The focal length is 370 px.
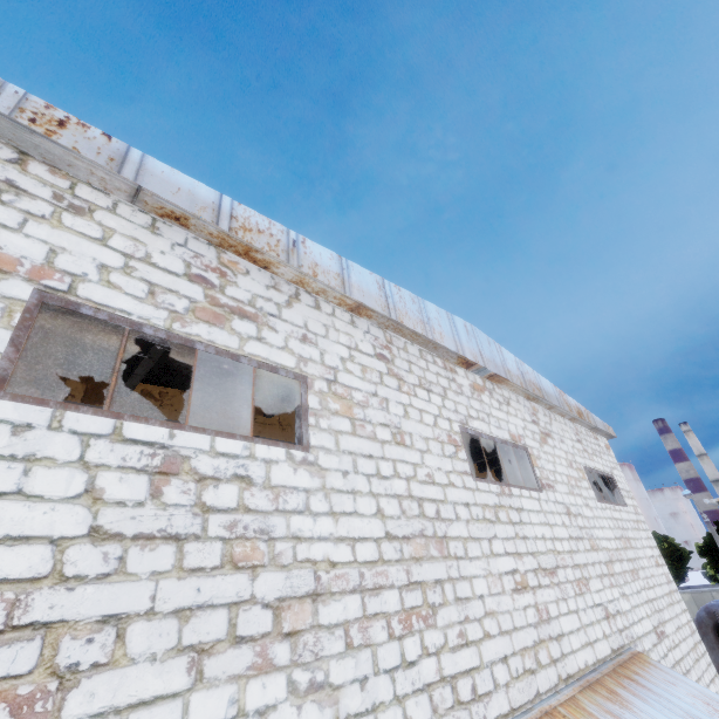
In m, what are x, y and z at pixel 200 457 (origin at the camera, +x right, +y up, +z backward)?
(-1.50, -0.93, -3.52)

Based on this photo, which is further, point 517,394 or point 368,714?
point 517,394

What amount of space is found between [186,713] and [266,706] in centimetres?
65

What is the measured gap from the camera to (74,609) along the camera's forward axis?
2.48 m

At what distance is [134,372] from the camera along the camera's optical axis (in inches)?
273

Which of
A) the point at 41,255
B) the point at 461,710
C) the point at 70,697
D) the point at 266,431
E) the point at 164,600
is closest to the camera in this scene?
the point at 70,697

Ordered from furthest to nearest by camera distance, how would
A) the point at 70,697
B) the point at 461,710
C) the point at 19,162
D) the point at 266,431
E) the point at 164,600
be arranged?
the point at 266,431 > the point at 461,710 > the point at 19,162 > the point at 164,600 > the point at 70,697

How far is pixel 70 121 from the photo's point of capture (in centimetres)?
388

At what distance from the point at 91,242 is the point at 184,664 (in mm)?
3838

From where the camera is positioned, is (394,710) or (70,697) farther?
(394,710)

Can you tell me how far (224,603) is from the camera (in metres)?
3.10

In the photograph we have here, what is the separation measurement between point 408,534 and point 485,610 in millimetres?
1711

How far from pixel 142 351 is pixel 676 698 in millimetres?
10964

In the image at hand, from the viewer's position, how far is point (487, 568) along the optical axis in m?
5.76

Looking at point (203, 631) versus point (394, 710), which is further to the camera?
point (394, 710)

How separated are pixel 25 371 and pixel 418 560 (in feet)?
24.4

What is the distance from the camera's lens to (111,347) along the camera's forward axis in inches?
266

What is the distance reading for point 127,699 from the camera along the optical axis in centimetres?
245

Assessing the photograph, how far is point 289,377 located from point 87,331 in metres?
4.07

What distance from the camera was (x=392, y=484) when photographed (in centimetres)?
516

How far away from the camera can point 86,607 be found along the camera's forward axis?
2.52 metres

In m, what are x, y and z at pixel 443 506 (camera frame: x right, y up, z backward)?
(1.27, -2.24, -5.70)

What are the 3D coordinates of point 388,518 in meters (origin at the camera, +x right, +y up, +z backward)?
(0.37, -2.04, -4.81)
